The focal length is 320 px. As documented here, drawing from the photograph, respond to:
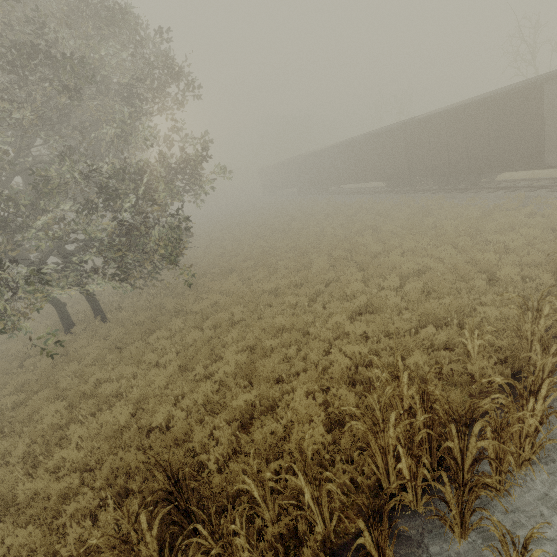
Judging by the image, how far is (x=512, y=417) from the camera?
4.17 meters

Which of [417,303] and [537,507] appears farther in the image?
[417,303]

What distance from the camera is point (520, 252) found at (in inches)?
401

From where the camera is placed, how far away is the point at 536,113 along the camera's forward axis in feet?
43.0

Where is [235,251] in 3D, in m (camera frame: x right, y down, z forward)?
(-2.74, -1.78, 20.94)

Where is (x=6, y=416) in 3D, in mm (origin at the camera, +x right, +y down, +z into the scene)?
(-7503, 3808, 9380)

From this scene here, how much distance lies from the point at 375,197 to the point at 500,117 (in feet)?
38.9

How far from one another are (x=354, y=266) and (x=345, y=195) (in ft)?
66.0

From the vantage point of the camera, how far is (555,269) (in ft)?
25.3

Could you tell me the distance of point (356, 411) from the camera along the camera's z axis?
4.30 m

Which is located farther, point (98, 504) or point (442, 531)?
point (98, 504)

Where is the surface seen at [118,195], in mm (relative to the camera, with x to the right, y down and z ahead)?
(-5209, -2731, 10708)

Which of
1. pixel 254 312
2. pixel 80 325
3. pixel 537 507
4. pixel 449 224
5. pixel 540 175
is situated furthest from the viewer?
pixel 540 175

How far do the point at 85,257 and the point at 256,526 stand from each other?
36.4ft

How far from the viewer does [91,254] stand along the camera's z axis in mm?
13421

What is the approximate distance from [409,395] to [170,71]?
44.4ft

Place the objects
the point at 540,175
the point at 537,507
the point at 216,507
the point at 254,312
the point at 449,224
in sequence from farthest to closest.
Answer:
the point at 540,175 → the point at 449,224 → the point at 254,312 → the point at 216,507 → the point at 537,507

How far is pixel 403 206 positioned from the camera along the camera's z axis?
839 inches

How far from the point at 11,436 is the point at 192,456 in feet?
18.5

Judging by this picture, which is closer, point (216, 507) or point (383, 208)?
point (216, 507)

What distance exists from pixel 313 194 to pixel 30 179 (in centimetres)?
3064

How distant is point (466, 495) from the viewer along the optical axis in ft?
14.4

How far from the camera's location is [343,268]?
43.1 ft
